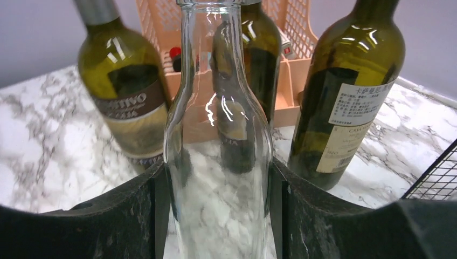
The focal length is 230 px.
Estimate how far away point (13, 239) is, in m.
0.038
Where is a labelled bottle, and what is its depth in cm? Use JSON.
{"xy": [357, 59], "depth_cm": 18.3}
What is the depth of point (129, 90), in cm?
20.1
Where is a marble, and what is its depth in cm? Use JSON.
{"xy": [64, 164], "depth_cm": 36.7}
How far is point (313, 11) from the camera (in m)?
0.589
